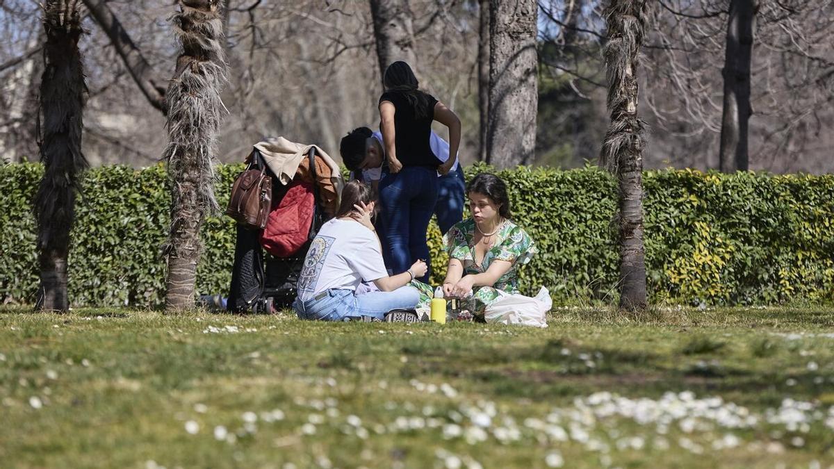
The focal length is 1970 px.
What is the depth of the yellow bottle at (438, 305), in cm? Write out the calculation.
Endpoints: (440, 286), (438, 323)
Actual span ≈ 27.6 cm
Span in pixels = √((440 - 438)² + (323 - 286)²) = 37 px
Distance = focal length · actual span / span in pixels = 1970 · 27.6 / 37 = 1469.5 cm
